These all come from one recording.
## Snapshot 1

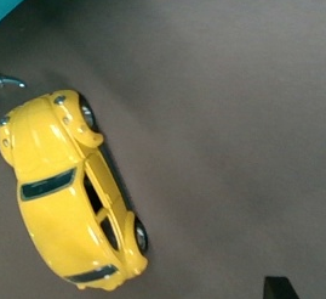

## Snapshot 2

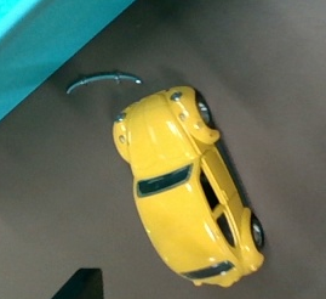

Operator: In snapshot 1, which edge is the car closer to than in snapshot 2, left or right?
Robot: left
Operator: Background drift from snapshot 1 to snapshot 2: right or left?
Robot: right
